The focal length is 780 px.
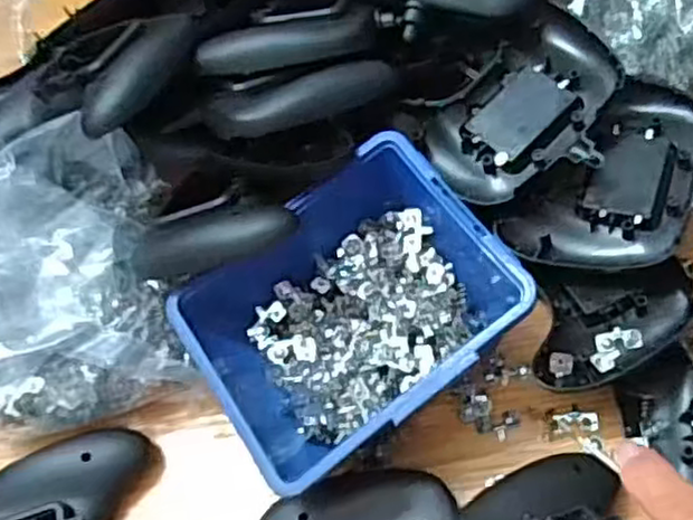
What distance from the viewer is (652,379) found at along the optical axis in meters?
0.353

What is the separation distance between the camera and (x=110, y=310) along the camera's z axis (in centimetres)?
40.0

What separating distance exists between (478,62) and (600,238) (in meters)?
0.129

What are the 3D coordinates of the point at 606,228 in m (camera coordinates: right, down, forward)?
(0.131, -0.016, 0.377)

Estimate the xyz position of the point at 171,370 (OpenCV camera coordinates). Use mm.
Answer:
(-81, 54, 393)

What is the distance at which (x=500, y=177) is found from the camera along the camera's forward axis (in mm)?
398

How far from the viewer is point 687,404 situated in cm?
34.1

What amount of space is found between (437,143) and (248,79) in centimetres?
10.1

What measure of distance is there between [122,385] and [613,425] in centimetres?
23.2

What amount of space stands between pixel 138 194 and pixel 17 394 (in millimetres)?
120

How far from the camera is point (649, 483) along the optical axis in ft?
0.795

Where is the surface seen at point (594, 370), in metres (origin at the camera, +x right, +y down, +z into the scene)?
(0.116, 0.052, 0.348)

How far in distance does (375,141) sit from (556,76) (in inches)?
4.23

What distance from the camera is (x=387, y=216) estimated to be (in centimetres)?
40.4

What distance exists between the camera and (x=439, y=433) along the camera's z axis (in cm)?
36.8

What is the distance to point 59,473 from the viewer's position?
38.7 cm

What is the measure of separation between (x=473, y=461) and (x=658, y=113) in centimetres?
20.6

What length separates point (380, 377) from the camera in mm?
371
